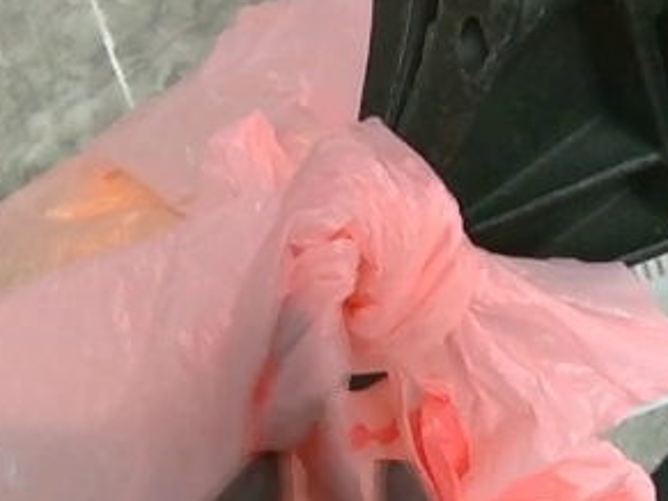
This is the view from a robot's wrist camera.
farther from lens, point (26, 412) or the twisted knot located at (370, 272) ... Point (26, 412)
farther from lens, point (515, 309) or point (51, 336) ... Point (51, 336)
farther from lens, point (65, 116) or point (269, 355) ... Point (65, 116)
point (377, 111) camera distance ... 6.7 in
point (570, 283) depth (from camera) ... 6.4 in
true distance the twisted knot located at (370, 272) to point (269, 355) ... 0.8 in
